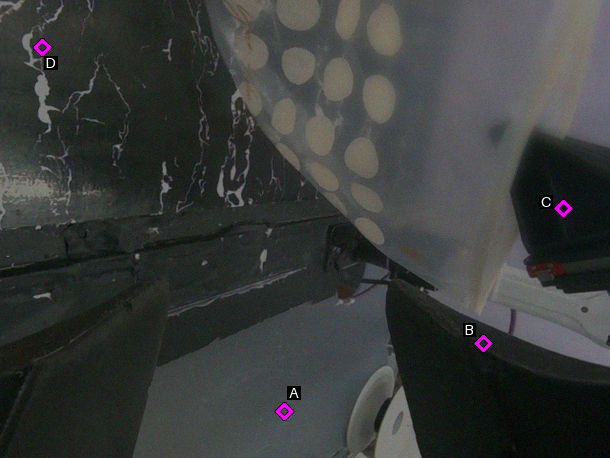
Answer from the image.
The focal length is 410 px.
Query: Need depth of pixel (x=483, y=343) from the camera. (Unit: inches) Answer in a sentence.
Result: The picture puts pixel (x=483, y=343) at a depth of 3.3 inches.
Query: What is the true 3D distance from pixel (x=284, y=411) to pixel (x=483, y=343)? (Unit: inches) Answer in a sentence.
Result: The vector from pixel (x=284, y=411) to pixel (x=483, y=343) has a length of 23.4 inches.
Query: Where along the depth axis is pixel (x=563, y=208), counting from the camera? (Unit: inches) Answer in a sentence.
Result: The camera sees pixel (x=563, y=208) at a depth of 9.3 inches.
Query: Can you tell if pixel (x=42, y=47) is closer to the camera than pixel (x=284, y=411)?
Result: Yes.
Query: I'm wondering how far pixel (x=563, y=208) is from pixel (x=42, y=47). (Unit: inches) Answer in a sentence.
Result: A string stretched from pixel (x=42, y=47) to pixel (x=563, y=208) would measure 12.7 inches.
